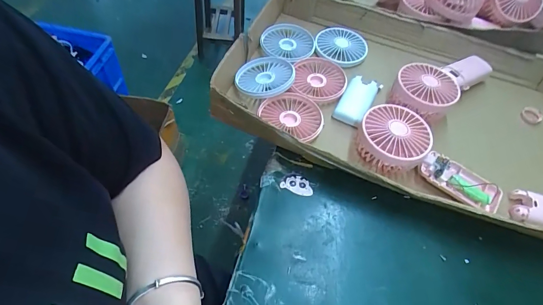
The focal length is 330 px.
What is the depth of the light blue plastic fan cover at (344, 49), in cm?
54.4
